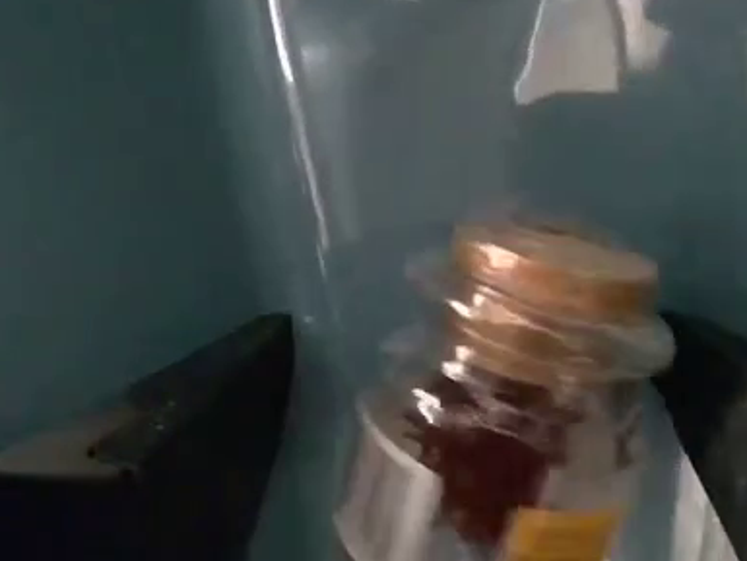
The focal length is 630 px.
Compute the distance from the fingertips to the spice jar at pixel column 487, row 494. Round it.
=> 3 cm
